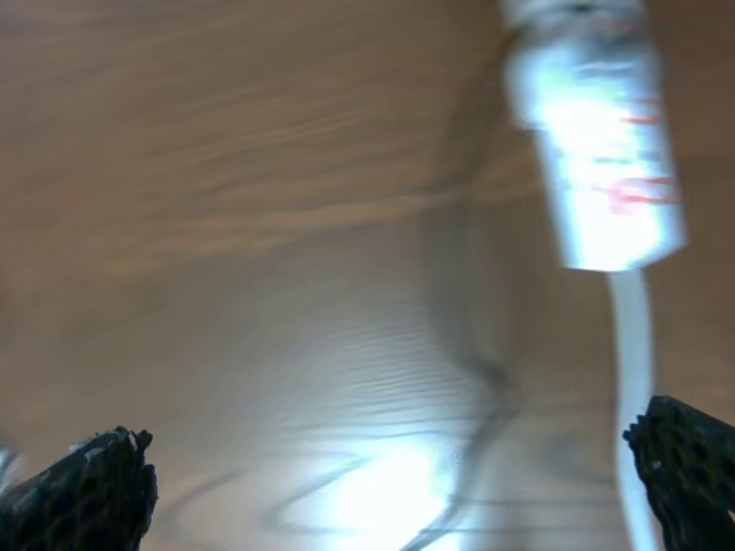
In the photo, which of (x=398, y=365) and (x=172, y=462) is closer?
(x=398, y=365)

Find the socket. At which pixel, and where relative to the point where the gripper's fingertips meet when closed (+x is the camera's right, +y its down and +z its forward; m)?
(599, 153), offset (0.155, -0.116, 0.235)

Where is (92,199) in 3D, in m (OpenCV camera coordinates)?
(-0.236, -0.065, 0.426)

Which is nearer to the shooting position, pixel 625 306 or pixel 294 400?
pixel 625 306

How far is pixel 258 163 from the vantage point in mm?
399

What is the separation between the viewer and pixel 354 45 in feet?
1.245

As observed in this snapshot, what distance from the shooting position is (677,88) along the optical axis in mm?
343

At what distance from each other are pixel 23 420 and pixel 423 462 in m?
0.364

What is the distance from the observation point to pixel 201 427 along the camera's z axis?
0.422 m

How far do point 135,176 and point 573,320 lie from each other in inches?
14.56

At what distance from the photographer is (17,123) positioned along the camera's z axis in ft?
1.423

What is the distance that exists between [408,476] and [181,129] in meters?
0.336

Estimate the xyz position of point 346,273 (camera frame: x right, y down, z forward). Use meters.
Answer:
(-0.016, -0.002, 0.392)

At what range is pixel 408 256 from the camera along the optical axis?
0.382 meters

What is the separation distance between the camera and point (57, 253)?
43.5cm

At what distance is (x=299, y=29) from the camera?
1.266ft

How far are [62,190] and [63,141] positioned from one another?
0.042 m
